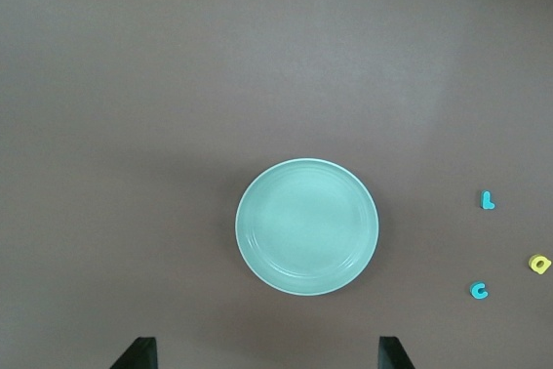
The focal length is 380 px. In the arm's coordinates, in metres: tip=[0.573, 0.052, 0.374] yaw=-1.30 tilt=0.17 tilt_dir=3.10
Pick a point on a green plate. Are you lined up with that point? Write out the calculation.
Green plate: pixel (305, 218)
Going straight down, the gripper lands at: (299, 179)
Error right in the image ≈ 0.008 m
Error up in the image ≈ -0.057 m
Image right, in the arm's axes = (cos(yaw), sin(yaw)) = (cos(-1.30), sin(-1.30)) = (0.267, -0.964)
Image up, in the arm's axes = (-sin(yaw), cos(yaw)) = (0.964, 0.267)
Move = error right * image right + error up * image up = 0.008 * (0.267, -0.964) + (-0.057) * (0.964, 0.267) = (-0.053, -0.023) m
New position = tip + move = (0.573, 0.052) + (-0.053, -0.023) = (0.520, 0.029) m
Length of the move = sqrt((-0.053)^2 + (-0.023)^2) = 0.058 m
Lined up (within 0.02 m)? 0.058 >= 0.02, so no
